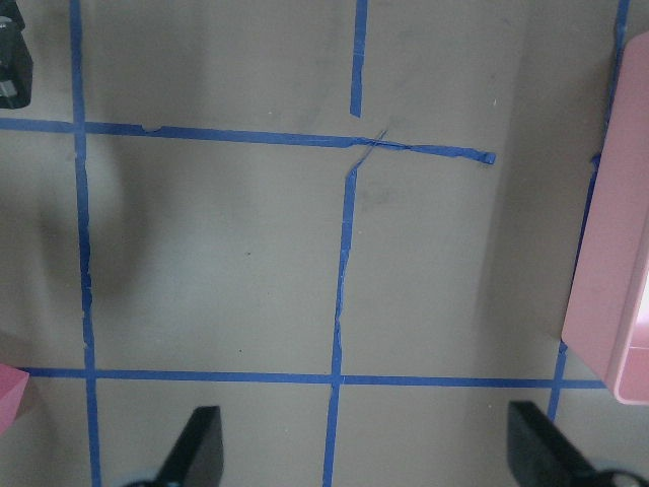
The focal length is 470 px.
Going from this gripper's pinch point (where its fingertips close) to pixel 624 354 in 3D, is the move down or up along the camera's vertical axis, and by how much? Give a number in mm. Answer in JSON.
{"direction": "down", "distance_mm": 32}

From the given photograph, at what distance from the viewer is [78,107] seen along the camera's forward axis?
41.1 centimetres

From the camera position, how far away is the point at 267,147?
427 mm

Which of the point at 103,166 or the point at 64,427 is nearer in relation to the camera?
the point at 103,166

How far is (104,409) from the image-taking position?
1.542ft

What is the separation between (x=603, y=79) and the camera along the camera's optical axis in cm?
43.3

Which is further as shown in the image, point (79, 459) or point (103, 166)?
point (79, 459)

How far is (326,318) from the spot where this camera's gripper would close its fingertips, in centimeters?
30.4

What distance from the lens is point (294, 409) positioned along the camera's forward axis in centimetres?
48.2

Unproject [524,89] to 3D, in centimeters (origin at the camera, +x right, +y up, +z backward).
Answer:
(18.2, 14.2, -43.0)

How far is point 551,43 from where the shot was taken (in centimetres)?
42.3

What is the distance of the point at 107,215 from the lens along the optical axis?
1.415 feet

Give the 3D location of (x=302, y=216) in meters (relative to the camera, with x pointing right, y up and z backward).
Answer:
(-0.022, 0.027, -0.442)

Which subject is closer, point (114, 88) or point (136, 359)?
point (114, 88)

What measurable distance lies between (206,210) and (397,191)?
0.18m

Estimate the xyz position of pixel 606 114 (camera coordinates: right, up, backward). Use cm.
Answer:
(26.3, 12.3, -44.0)

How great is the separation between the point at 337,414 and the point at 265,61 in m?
0.35

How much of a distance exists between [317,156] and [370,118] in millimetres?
59

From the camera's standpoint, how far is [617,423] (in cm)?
51.0

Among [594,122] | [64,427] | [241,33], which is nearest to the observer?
[241,33]

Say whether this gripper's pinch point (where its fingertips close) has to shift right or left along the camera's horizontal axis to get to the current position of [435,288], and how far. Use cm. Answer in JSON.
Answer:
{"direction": "right", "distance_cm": 9.6}

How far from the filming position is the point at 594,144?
1.460ft

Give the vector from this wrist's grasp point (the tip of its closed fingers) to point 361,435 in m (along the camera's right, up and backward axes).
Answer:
(0.025, -0.142, -0.332)

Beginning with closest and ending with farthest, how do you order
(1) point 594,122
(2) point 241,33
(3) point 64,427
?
(2) point 241,33 → (1) point 594,122 → (3) point 64,427

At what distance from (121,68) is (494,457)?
534 mm

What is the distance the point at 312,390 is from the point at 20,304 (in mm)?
292

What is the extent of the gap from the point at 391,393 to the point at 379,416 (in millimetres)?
29
